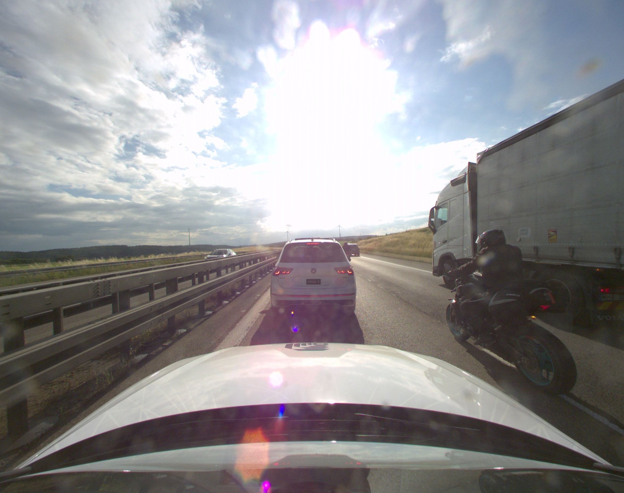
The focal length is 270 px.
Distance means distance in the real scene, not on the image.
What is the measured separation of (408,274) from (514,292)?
1032cm

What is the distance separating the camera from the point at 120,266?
2243 centimetres

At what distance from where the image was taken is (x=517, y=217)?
6092 millimetres

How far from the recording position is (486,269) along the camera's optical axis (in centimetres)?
306

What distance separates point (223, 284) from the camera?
6.74 metres

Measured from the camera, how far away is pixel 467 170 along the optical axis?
8357 mm

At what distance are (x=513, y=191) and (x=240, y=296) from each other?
7.68 meters

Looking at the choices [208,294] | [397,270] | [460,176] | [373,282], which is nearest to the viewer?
[208,294]

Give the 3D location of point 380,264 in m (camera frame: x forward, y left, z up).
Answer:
(19.48, -4.94, -1.33)

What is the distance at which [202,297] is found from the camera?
535 cm

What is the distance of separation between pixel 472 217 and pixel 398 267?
9.72 meters

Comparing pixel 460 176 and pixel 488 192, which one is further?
pixel 460 176

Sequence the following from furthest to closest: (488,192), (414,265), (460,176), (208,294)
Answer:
(414,265) > (460,176) > (488,192) > (208,294)

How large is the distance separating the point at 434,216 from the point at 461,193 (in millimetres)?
1322

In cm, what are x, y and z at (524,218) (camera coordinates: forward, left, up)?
(589, -459, 60)

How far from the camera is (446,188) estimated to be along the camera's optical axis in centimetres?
941

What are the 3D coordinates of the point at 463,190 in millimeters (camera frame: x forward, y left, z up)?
(8308, -4646, 1712)

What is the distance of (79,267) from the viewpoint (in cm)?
1820

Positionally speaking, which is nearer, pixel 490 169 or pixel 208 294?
pixel 208 294

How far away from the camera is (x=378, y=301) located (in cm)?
691

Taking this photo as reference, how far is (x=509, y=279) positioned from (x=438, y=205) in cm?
726

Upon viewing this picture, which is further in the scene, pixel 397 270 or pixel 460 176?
pixel 397 270

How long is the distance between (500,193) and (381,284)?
15.4 ft
